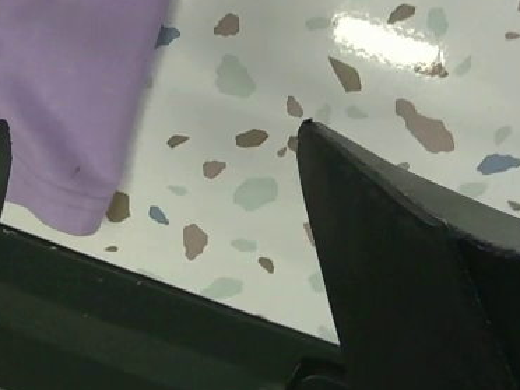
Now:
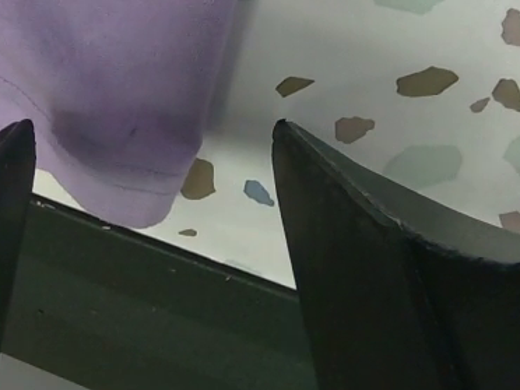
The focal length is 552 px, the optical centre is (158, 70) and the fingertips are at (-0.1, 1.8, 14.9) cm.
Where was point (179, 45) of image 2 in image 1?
[108, 114]
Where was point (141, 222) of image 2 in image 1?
[79, 231]
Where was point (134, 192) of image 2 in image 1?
[76, 209]
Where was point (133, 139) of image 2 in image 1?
[77, 173]
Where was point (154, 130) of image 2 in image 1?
[92, 167]
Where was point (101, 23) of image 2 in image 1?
[62, 98]
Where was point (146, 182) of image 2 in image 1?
[83, 202]
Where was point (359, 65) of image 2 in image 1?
[214, 127]
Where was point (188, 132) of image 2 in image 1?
[113, 167]
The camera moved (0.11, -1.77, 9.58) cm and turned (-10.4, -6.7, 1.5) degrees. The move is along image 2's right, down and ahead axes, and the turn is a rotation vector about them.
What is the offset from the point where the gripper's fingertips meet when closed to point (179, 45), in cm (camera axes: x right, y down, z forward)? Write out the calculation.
In image 1: (108, 114)
Lens distortion: small
With the camera's turn undone = (108, 114) rotated by (10.4, 6.7, -1.5) degrees = (173, 14)
Parallax in y = 14 - 45 = -31 px
Pixels from centre = 14 - 70 = -56 px
Depth = (focal length · move down - pixels from centre · move ahead) / parallax = (552 · (-1.77) - (-56) · 9.58) / (-31) = (-977.04 - (-536.48)) / (-31) = -440.56 / (-31) = 14.2 cm
Right of the camera = (x - centre x) · depth / focal length = (179 - 158) · 14.2 / 552 = 0.5 cm
Down from the camera = (y - centre y) · depth / focal length = (45 - 70) · 14.2 / 552 = -0.6 cm
Offset = (right, down, depth) - fingertips = (0.5, -0.6, 14.2) - (-0.1, 1.8, 14.9) = (0.6, -2.4, -0.7) cm
Would the fingertips close on that exact spot? no
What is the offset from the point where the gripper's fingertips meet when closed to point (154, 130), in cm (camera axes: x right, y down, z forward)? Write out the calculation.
In image 1: (92, 167)
Lens distortion: small
With the camera's turn undone = (92, 167) rotated by (10.4, 6.7, -1.5) degrees = (159, 66)
Parallax in y = 66 - 130 = -64 px
Pixels from centre = 66 - 70 = -4 px
Depth = (focal length · move down - pixels from centre · move ahead) / parallax = (552 · (-1.77) - (-4) · 9.58) / (-64) = (-977.04 - (-38.32)) / (-64) = -938.72 / (-64) = 14.7 cm
Right of the camera = (x - centre x) · depth / focal length = (154 - 158) · 14.7 / 552 = -0.1 cm
Down from the camera = (y - centre y) · depth / focal length = (130 - 70) · 14.7 / 552 = 1.6 cm
Offset = (right, down, depth) - fingertips = (-0.1, 1.6, 14.7) - (-0.1, 1.8, 14.9) = (0.0, -0.2, -0.2) cm
Would the fingertips close on that exact spot? yes
